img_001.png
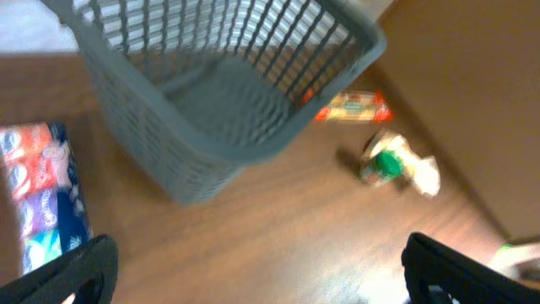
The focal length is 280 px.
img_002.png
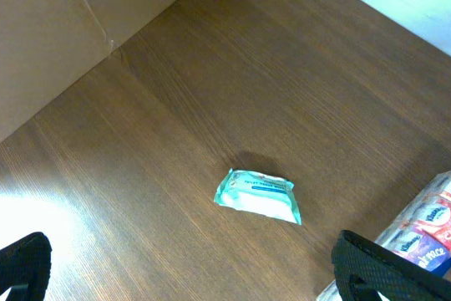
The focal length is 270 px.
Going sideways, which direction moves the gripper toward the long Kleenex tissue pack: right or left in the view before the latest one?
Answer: left
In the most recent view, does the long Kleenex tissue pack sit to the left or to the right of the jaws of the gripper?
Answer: right
